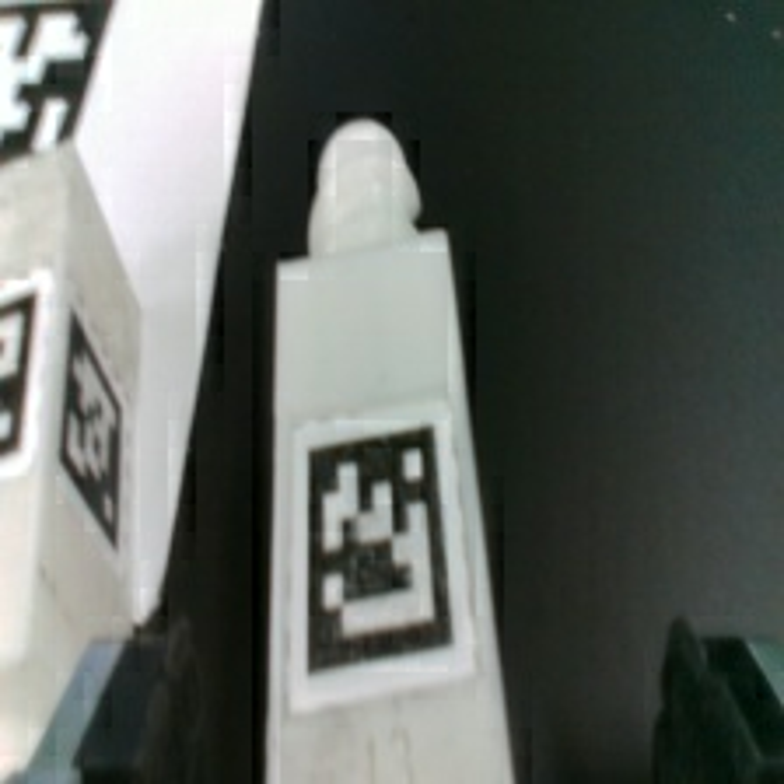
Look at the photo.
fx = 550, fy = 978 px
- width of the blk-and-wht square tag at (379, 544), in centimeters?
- 1.9 centimeters
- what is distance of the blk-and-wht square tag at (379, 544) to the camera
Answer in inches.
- 3.1 inches
